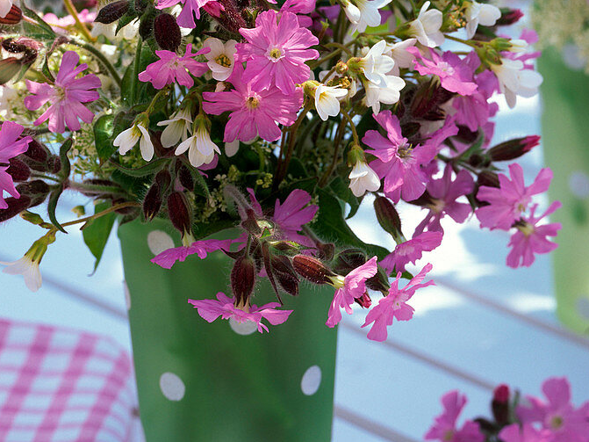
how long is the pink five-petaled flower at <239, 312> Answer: At its longest, the pink five-petaled flower at <239, 312> measures roughly 0.034 meters.
